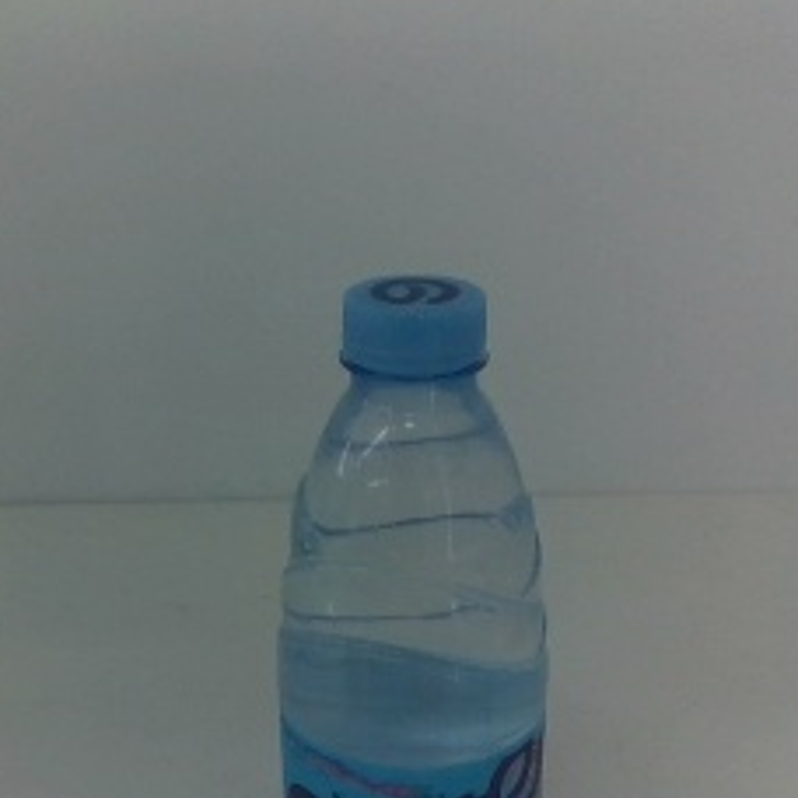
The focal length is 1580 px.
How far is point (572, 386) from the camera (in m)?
0.636
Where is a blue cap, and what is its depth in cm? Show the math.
Position in the image: (414, 316)
Edges: (344, 327), (484, 327)
Span in the image = 484 − 344 = 140 px
Physical span ≈ 3.0 cm
Distance = focal length × physical span / span in the image = 1580 × 3.0 / 140 = 33.9 cm
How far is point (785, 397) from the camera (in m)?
0.635
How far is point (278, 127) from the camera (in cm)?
59.3
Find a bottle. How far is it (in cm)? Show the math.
Position in the image: (414, 663)
Edges: (285, 617), (544, 617)
Span in the image = 544 − 285 = 259 px
Physical span ≈ 6.1 cm
Distance = focal length × physical span / span in the image = 1580 × 6.1 / 259 = 37.2 cm
